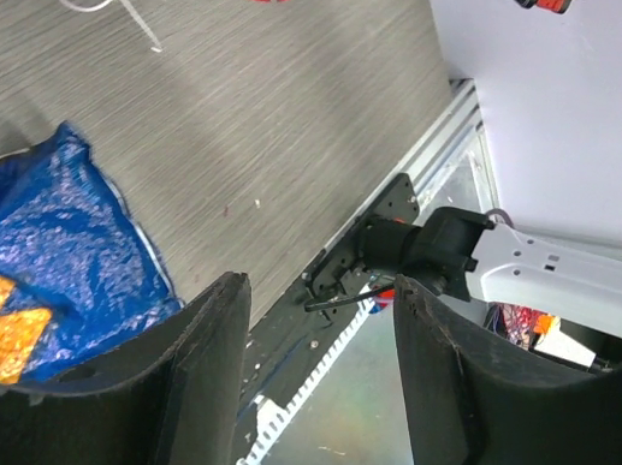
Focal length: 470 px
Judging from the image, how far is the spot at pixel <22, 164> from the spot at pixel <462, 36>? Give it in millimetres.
about 575mm
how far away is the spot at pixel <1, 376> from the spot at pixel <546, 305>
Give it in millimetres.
about 405mm
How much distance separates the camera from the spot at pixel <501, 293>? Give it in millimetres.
about 418mm
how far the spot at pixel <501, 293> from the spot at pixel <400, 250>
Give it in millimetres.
about 116mm
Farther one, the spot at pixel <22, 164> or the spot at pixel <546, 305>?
the spot at pixel <546, 305>
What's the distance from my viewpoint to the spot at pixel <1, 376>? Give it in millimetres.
about 292mm
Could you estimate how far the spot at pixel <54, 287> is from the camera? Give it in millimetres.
about 294mm
